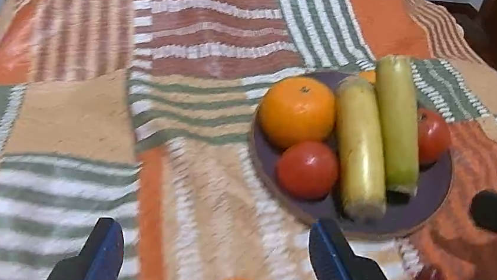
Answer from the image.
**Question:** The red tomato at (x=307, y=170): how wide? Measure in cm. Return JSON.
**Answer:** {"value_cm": 4.7}

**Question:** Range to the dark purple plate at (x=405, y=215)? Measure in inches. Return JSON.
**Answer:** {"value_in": 10.2}

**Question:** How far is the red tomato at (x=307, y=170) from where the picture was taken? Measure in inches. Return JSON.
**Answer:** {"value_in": 10.2}

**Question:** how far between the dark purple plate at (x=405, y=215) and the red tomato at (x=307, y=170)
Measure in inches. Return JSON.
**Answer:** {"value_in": 3.7}

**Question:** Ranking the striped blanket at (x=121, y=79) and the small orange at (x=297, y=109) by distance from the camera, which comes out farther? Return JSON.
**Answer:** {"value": "striped blanket"}

